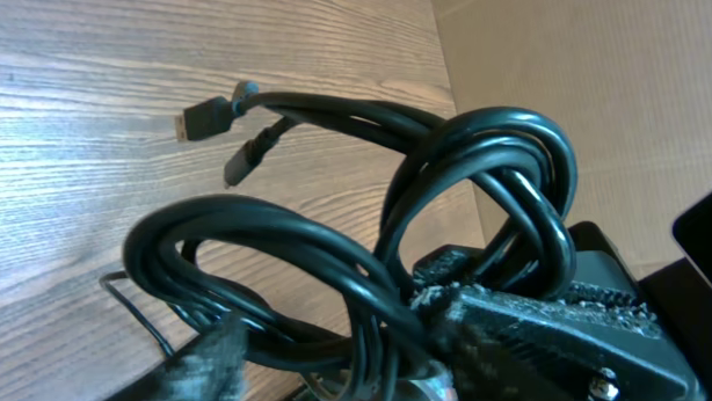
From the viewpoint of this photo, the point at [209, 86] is 39.6 cm away.
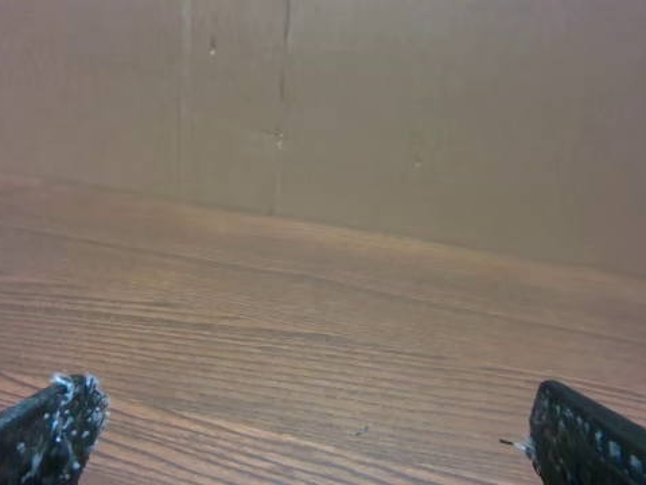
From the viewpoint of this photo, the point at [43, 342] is 36.0 cm away.
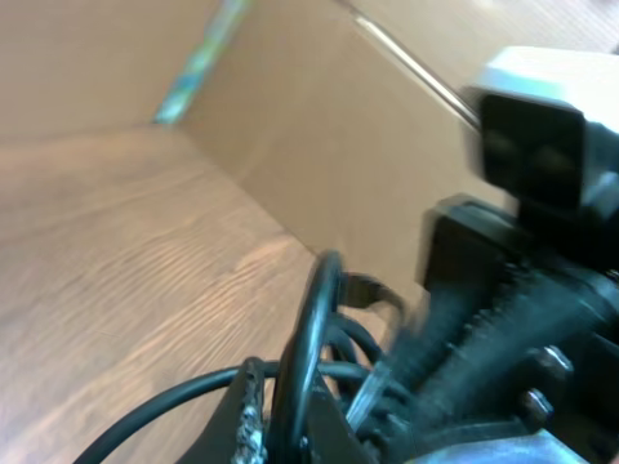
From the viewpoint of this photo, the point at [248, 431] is 6.4 cm away.
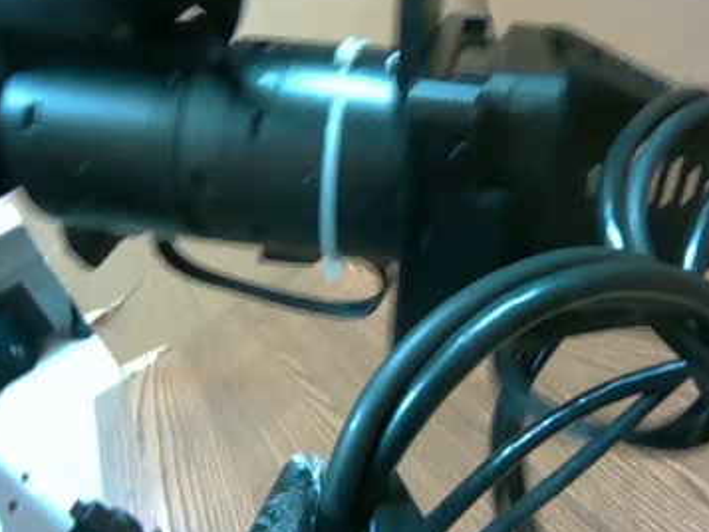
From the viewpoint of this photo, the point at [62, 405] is 264.5 cm away.
